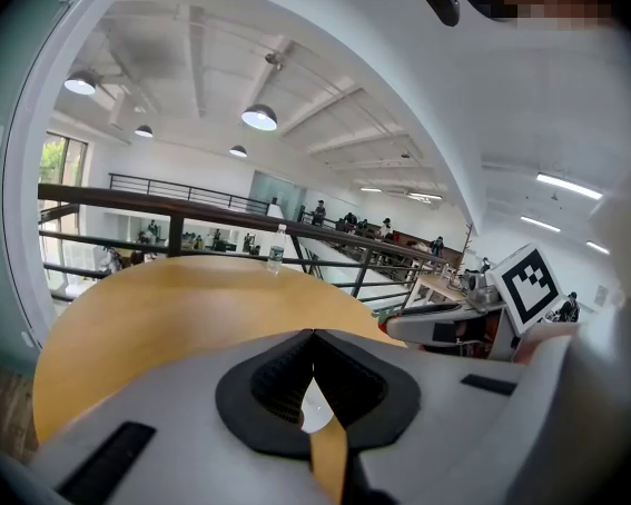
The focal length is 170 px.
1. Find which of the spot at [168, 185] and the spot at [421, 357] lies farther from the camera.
The spot at [168, 185]
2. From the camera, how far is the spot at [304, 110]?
4.20m
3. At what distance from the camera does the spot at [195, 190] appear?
5.47m
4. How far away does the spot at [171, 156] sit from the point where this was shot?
4.47m
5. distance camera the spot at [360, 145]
5.26m
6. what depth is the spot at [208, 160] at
5.38m
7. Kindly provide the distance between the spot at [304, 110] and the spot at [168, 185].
5.55m
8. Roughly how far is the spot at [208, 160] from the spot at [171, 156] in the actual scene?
1.44m
